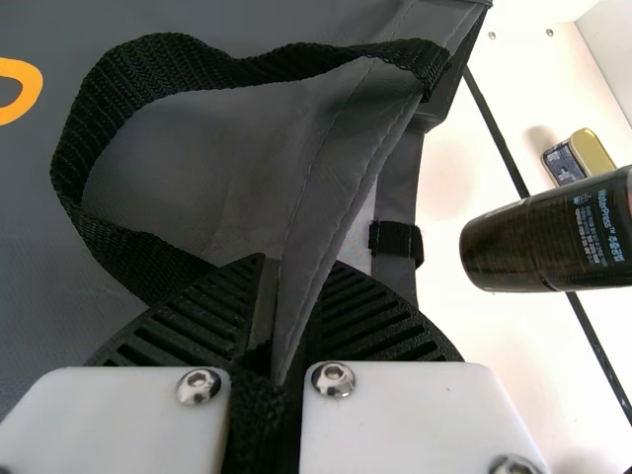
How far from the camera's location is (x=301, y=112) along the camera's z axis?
22.6cm

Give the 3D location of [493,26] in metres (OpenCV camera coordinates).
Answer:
(0.263, -0.304, 0.566)

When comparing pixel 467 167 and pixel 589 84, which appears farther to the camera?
pixel 589 84

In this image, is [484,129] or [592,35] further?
[592,35]

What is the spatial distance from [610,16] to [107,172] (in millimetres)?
771

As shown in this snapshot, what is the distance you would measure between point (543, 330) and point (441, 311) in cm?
12.9

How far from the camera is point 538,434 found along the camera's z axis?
14.92 inches

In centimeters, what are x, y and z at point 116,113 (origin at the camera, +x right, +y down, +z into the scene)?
(-10.0, -5.9, 19.1)

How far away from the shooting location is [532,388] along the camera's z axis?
395mm

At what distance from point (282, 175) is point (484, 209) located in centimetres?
32.0

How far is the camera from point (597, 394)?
0.413 meters

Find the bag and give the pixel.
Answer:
[238,158]

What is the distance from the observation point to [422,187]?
43.4cm

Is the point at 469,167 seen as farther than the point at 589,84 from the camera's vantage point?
No

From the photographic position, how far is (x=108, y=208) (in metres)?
0.188

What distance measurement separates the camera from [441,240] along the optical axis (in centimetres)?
42.0

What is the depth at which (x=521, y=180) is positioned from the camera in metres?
0.488

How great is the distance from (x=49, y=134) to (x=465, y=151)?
16.76 inches
